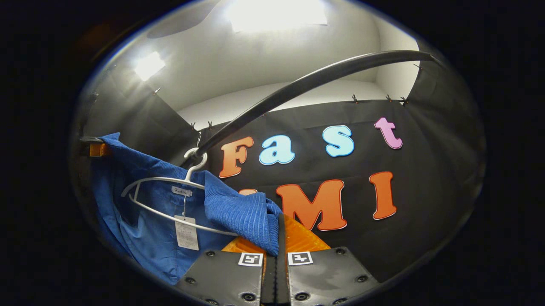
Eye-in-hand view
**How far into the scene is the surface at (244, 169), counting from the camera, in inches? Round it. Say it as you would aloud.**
Thirty-four inches

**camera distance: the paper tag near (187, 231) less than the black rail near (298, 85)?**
No

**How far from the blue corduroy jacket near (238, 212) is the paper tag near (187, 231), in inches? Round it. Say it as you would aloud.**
Six inches

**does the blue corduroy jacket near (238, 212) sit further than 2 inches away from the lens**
Yes

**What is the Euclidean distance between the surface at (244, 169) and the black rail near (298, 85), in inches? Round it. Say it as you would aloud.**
Thirty-one inches

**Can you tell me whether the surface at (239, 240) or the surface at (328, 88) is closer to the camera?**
The surface at (239, 240)

